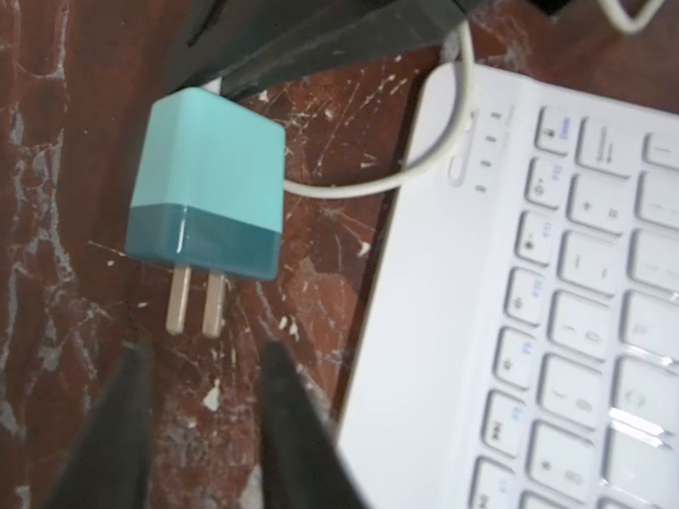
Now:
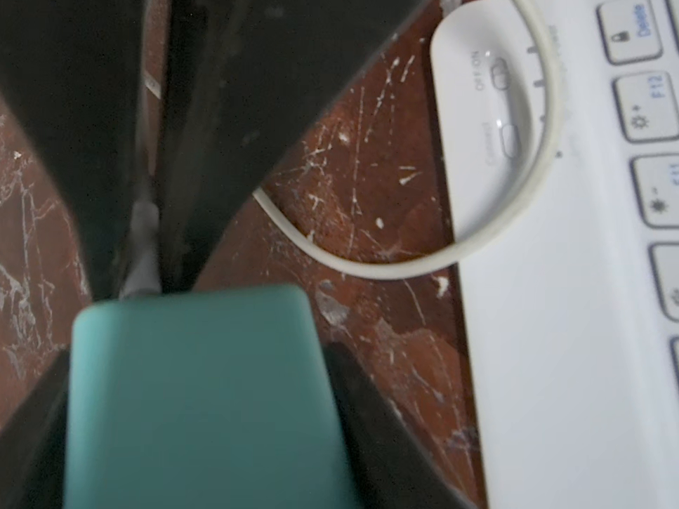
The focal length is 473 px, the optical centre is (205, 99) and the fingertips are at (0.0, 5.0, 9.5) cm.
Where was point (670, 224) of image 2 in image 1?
[531, 258]
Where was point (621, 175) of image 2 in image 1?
[514, 219]
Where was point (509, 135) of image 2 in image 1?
[458, 164]
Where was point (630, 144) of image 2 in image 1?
[527, 201]
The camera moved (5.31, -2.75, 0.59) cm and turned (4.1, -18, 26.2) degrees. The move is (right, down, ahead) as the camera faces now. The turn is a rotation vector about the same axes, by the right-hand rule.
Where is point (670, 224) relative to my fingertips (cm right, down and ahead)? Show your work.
In image 1: (531, 258)
Lens distortion: small
Corrected for the turn = (531, 258) rotated by (-4.1, 18, -26.2) degrees = (900, 94)
Disparity in x = 900 - 670 = 230 px
Pixels from centre = 900 - 205 = 695 px
Depth = (focal length * move right - pixels from centre * move ahead) / disparity = (473 * 5.31 - 695 * 0.59) / 230 = (2511.63 - 410.05) / 230 = 2101.58 / 230 = 9.1 cm
Right of the camera = (x - centre x) * depth / focal length = (670 - 205) * 9.1 / 473 = 8.9 cm
Down from the camera = (y - centre y) * depth / focal length = (224 - 99) * 9.1 / 473 = 2.4 cm
Offset = (right, down, depth) - fingertips = (8.9, 2.4, 9.1) - (0.0, 5.0, 9.5) = (8.9, -2.6, -0.4) cm
If I closed now, would that point be between the fingertips? no
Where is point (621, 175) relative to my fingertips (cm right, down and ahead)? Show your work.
In image 1: (514, 219)
Lens distortion: small
Corrected for the turn = (514, 219) rotated by (-4.1, 18, -26.2) degrees = (838, 57)
Disparity in x = 838 - 621 = 217 px
Pixels from centre = 838 - 205 = 633 px
Depth = (focal length * move right - pixels from centre * move ahead) / disparity = (473 * 5.31 - 633 * 0.59) / 217 = (2511.63 - 373.47) / 217 = 2138.16 / 217 = 9.9 cm
Right of the camera = (x - centre x) * depth / focal length = (621 - 205) * 9.9 / 473 = 8.7 cm
Down from the camera = (y - centre y) * depth / focal length = (175 - 99) * 9.9 / 473 = 1.6 cm
Offset = (right, down, depth) - fingertips = (8.7, 1.6, 9.9) - (0.0, 5.0, 9.5) = (8.7, -3.4, 0.4) cm
If I closed now, would that point be between the fingertips? no
